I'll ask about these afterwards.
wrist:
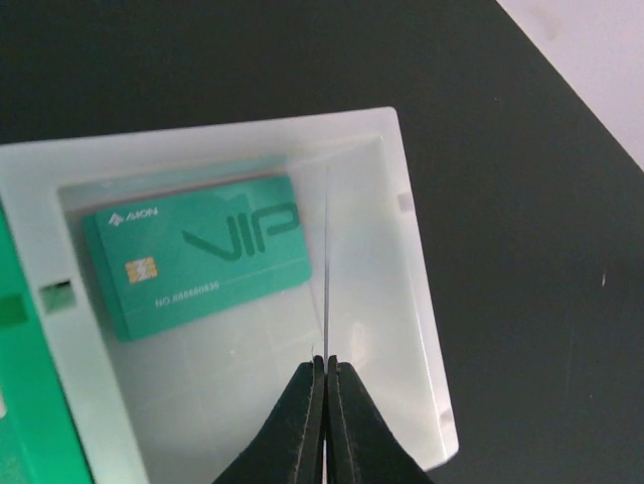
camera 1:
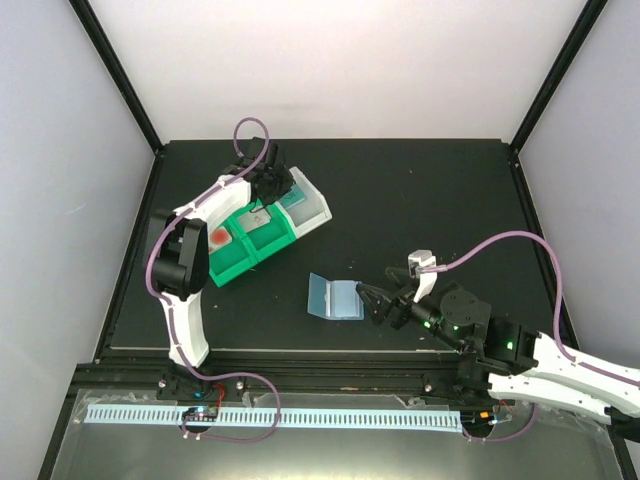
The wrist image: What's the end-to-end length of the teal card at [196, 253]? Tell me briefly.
At its longest, the teal card at [196, 253] measures roughly 9.0cm.
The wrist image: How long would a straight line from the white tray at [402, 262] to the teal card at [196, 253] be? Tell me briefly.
The white tray at [402, 262] and the teal card at [196, 253] sit about 8.8cm from each other.
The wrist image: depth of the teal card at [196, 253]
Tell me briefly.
The z-distance from the camera to the teal card at [196, 253] is 17.2cm.
